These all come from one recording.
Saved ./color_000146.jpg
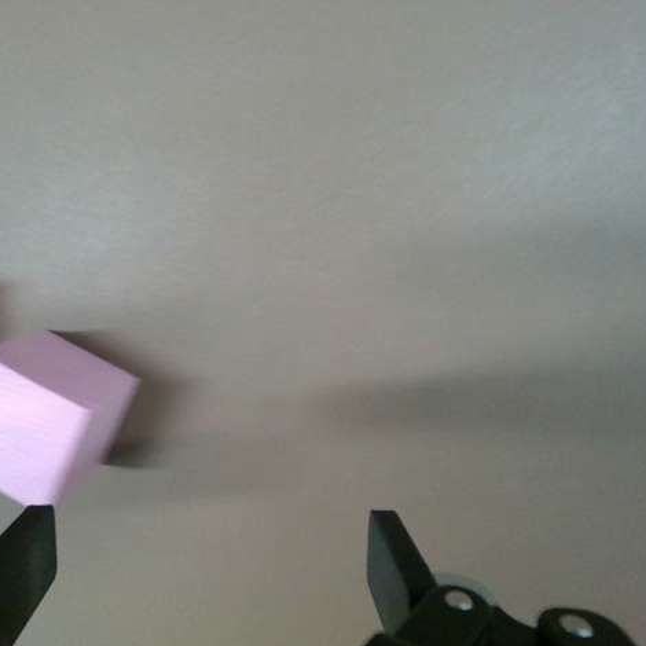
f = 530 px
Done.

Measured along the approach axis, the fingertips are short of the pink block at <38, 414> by 8 cm.
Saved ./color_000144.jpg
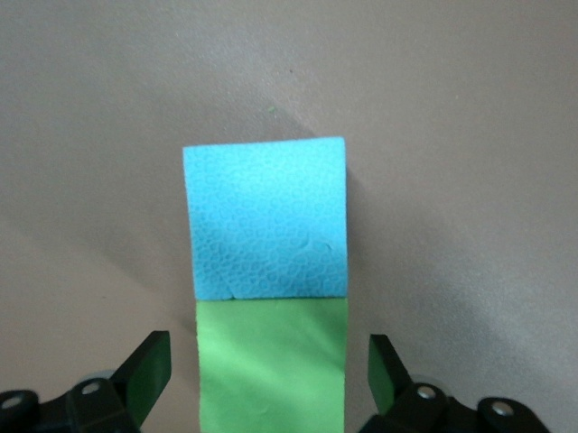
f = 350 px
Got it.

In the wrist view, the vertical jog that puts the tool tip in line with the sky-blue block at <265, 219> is 7 cm up.
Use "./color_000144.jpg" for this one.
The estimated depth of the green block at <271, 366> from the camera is 14 cm.
